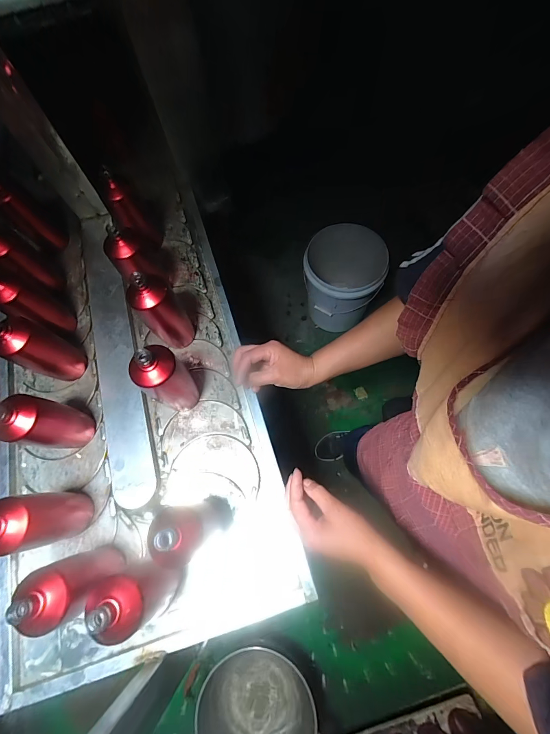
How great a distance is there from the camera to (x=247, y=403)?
68.4 centimetres

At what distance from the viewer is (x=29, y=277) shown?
0.701 metres

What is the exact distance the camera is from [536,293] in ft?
0.616

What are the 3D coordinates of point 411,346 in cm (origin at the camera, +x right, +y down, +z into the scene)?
(14.0, -2.1, 33.0)

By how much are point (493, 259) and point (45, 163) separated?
918mm

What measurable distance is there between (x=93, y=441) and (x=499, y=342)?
721mm

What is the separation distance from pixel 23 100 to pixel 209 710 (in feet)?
5.298

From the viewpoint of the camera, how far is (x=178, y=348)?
28.85 inches

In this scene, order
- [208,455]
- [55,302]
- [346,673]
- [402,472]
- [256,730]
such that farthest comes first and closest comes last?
[346,673] → [256,730] → [55,302] → [208,455] → [402,472]

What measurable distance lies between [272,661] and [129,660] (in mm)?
701

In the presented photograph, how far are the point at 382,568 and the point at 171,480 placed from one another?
0.418m

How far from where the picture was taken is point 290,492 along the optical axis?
16.22 inches

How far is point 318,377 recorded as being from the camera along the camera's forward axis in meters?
0.476

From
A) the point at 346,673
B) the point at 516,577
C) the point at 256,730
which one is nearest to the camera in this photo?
the point at 516,577

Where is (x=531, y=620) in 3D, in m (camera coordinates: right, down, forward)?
(0.172, 0.170, 0.215)

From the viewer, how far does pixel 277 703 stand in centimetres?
96.3

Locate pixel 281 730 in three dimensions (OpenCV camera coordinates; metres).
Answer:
(0.019, 1.066, 0.940)

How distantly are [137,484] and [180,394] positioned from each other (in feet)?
0.644

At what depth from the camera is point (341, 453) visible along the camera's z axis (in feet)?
4.054

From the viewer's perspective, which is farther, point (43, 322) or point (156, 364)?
point (43, 322)

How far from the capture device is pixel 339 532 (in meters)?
0.370

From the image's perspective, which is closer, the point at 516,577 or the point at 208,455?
the point at 516,577

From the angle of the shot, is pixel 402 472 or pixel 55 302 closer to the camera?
pixel 402 472
